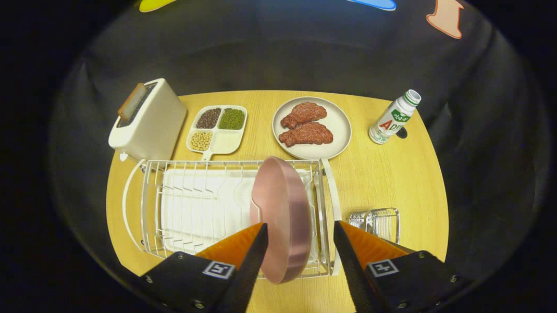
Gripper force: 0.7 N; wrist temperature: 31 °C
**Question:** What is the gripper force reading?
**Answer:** The gripper force reading is 0.7 N.

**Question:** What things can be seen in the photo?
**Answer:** There is a toaster, a divided dish of seasonings, a plate of meat, a bottle, a dish rack, a pink plate and a small metal rack on a table.

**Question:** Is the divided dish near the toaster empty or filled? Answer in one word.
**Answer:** Filled

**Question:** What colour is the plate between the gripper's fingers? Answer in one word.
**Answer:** Pink

**Question:** distance from camera to the surface at [222, 115]? (Unit: centimetres)
**Answer:** 45.7

**Question:** Please compute the straight-line distance between the white bottle near [394, 117] and the surface at [314, 223]. (Unit: centimetres)
**Answer:** 32.1

**Question:** Relative to the white bottle near [394, 117], how far back does the surface at [261, 62] sit? (Unit: centimetres)
**Answer:** 12.2

**Question:** Hey, which is nearer the camera, the surface at [313, 98] or the wooden table near [401, 182]?
**Answer:** wooden table near [401, 182]

